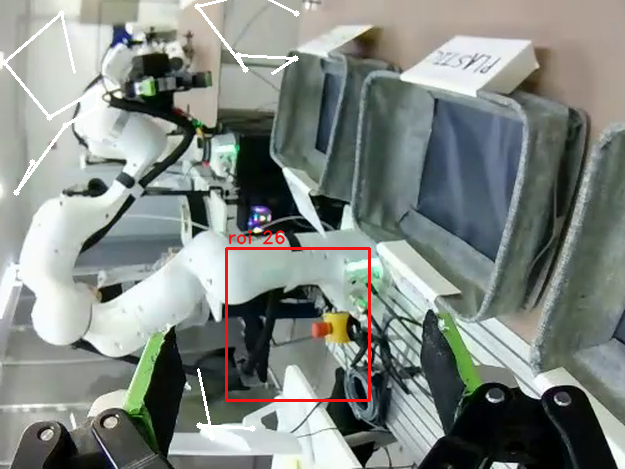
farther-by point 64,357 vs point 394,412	218.5 cm
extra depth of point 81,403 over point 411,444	189.5 cm
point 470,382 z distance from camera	10.8 cm
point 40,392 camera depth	259.0 cm
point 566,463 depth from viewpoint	7.6 cm
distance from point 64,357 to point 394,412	301.1 cm
